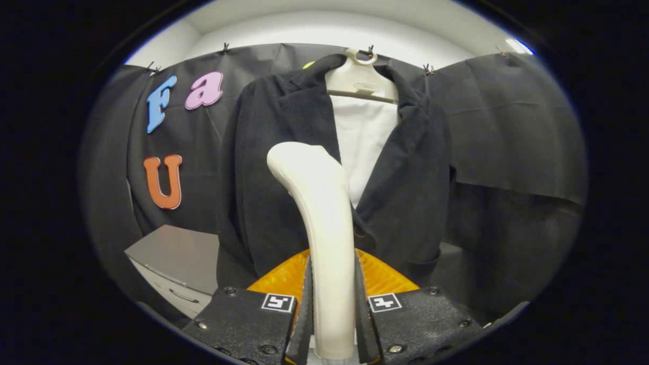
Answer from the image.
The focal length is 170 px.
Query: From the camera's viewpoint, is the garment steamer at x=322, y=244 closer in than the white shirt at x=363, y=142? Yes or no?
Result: Yes
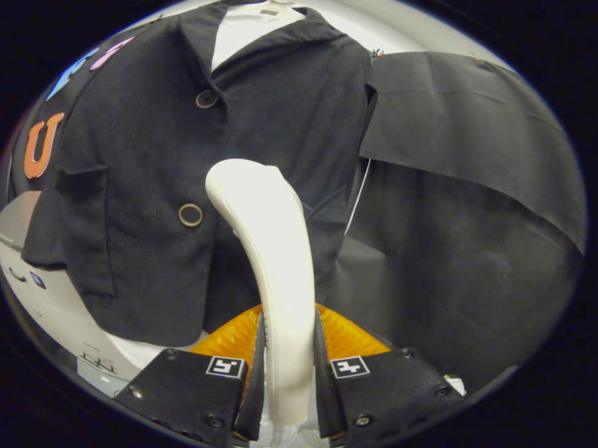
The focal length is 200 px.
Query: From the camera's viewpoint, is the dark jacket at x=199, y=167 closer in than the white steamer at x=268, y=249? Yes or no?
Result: No
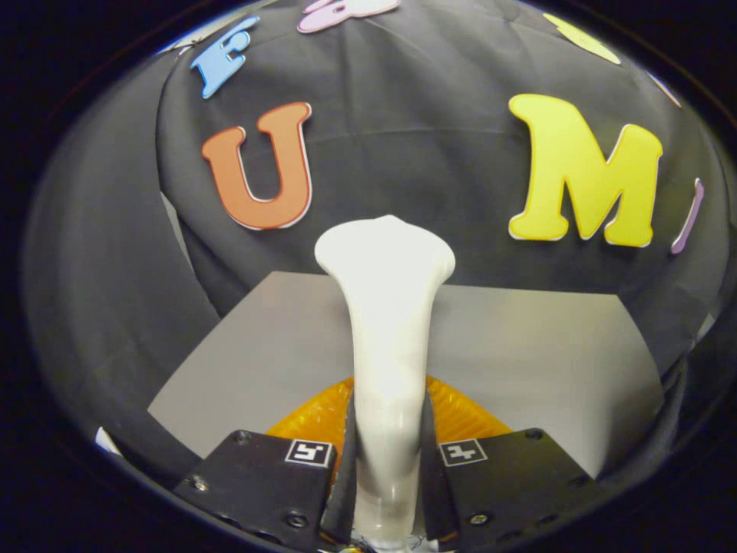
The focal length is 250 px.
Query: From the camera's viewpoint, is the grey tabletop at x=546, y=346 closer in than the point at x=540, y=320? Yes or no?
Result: Yes
